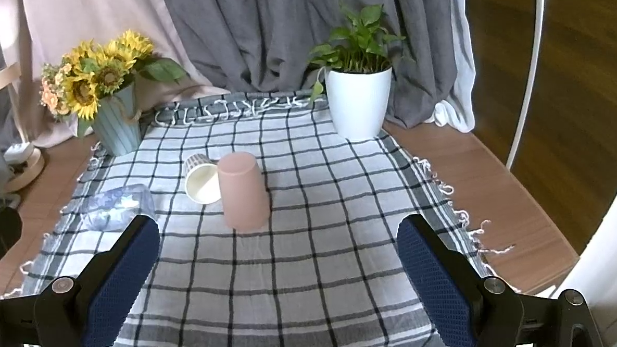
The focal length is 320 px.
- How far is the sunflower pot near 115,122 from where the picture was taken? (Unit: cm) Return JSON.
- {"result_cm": 65.1}
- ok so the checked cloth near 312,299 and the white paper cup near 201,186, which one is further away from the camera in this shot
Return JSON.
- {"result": "white paper cup"}
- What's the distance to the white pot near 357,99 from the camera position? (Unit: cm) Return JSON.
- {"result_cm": 60.5}
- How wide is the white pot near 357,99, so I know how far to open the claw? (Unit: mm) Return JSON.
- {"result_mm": 120}
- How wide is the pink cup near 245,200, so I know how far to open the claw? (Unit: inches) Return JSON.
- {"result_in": 2.6}
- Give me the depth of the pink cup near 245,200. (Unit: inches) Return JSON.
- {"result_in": 17.8}
